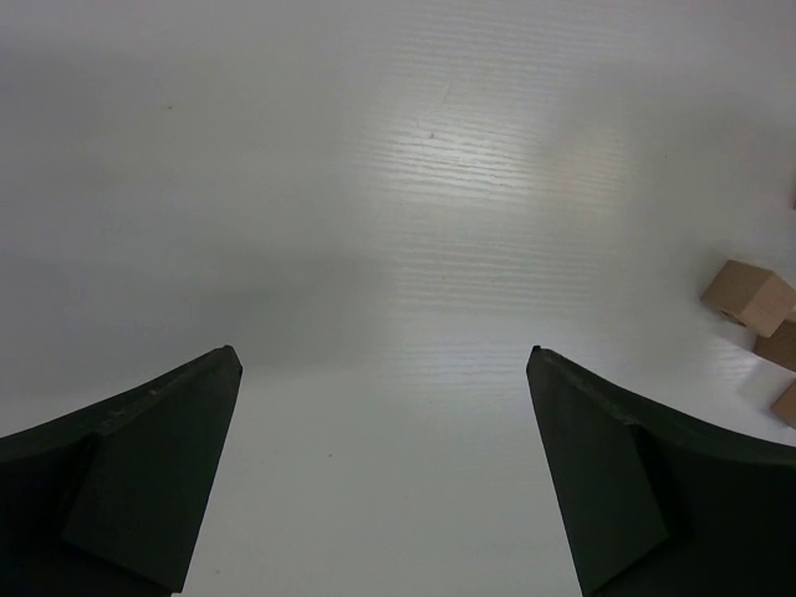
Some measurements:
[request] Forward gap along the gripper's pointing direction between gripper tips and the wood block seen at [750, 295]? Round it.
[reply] 0.09 meters
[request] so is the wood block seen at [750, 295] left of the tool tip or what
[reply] nope
